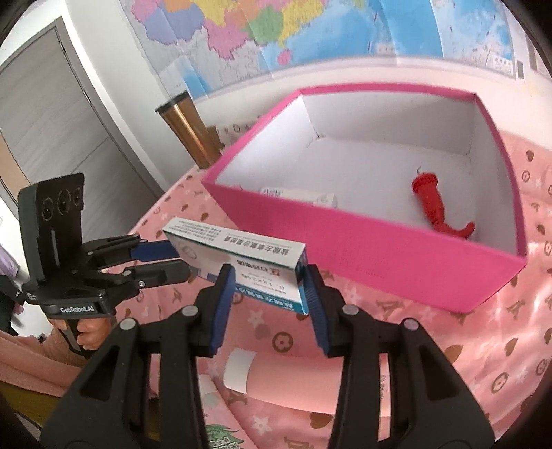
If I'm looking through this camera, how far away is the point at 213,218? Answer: Measured from the camera, the point at 213,218 is 34.4 centimeters away.
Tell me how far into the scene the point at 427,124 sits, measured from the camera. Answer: In this image, the depth of the point at 427,124 is roughly 21.7 centimeters.
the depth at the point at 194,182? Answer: From the viewpoint of this photo, the point at 194,182 is 46.5 centimeters away.
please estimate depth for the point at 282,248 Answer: The depth of the point at 282,248 is 11.5 centimeters.
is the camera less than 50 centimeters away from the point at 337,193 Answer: yes
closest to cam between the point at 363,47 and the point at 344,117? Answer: Measured from the camera, the closer of the point at 363,47 and the point at 344,117 is the point at 363,47.
